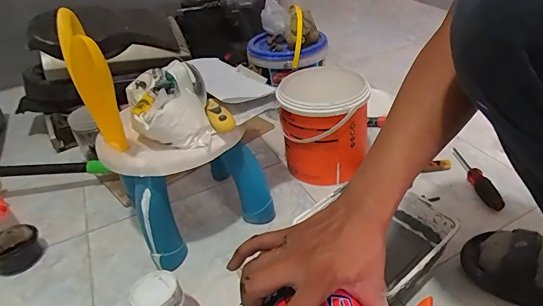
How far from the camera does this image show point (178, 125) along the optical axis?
571mm

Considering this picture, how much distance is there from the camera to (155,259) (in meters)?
0.651

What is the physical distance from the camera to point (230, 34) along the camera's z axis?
1.273 m

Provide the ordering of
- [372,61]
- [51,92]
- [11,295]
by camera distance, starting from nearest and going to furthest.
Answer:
1. [11,295]
2. [51,92]
3. [372,61]

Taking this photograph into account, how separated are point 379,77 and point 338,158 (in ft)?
1.675

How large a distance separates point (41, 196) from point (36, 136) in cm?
26.7

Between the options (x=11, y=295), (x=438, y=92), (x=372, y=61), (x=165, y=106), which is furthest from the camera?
(x=372, y=61)

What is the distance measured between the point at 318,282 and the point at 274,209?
396 mm

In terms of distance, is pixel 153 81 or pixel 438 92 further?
pixel 153 81

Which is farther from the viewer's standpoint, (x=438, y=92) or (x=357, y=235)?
(x=438, y=92)

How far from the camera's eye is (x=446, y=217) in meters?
0.607

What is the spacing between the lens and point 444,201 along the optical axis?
737 millimetres

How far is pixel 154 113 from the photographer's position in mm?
562

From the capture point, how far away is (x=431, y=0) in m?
1.738

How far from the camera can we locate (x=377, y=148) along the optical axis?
0.409m

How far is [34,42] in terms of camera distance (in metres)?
0.981

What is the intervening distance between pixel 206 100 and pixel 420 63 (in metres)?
0.351

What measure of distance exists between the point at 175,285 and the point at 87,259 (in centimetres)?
35.8

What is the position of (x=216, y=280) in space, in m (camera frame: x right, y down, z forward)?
(-0.082, 0.199, 0.654)

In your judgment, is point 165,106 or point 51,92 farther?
point 51,92

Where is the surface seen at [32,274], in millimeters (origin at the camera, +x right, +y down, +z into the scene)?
(-386, 196, 722)

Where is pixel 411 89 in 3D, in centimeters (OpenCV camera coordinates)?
(16.2, -7.3, 43.2)

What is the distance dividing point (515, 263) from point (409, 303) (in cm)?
16.1
